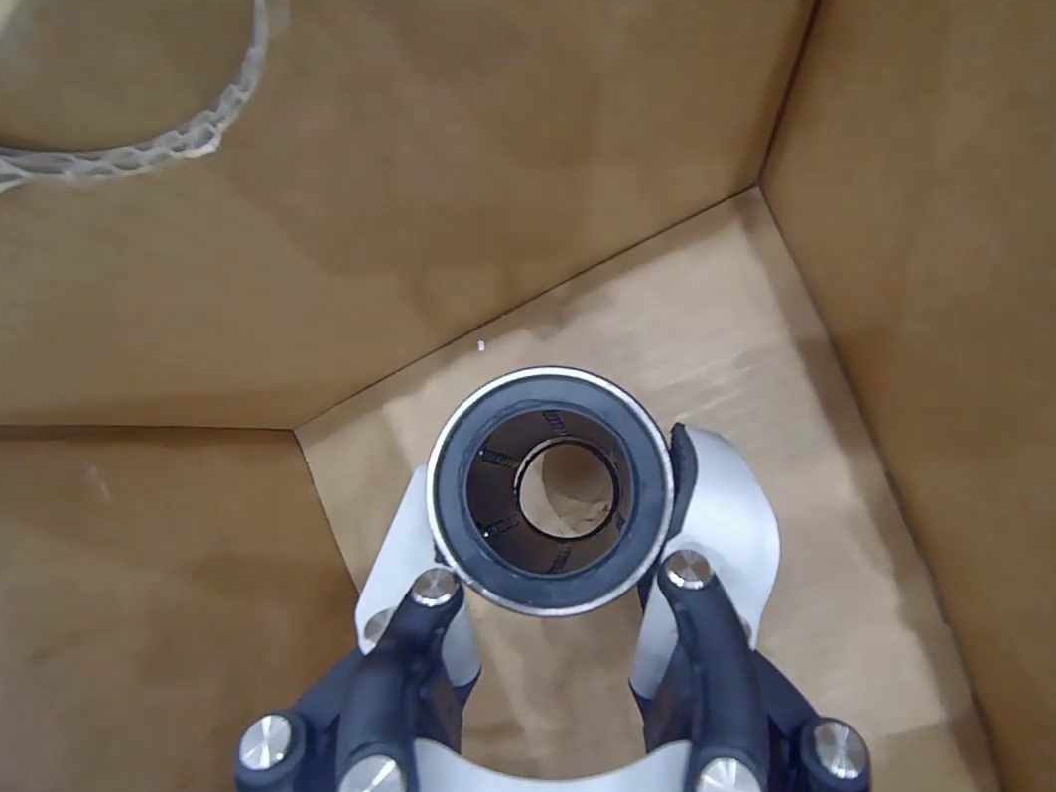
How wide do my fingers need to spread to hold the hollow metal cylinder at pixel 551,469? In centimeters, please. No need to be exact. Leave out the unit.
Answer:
5
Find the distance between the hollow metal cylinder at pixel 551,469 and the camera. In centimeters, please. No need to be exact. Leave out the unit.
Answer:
19
